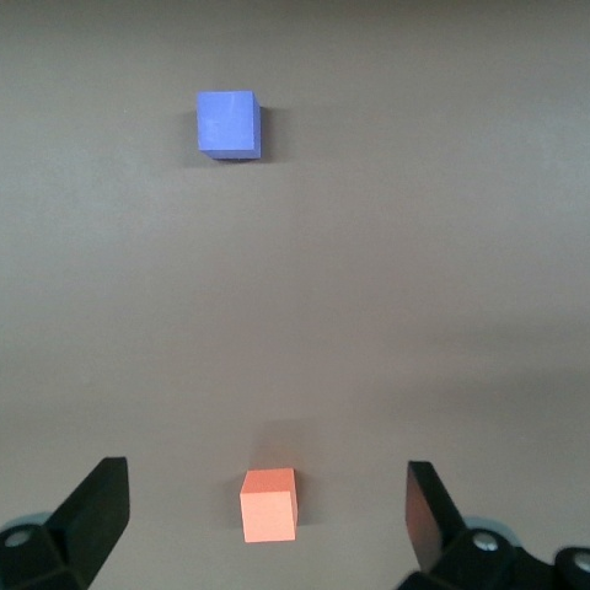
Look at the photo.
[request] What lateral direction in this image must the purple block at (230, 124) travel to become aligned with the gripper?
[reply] right
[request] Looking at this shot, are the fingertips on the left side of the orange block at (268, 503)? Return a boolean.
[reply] false
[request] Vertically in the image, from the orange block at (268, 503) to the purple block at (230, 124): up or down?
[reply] up
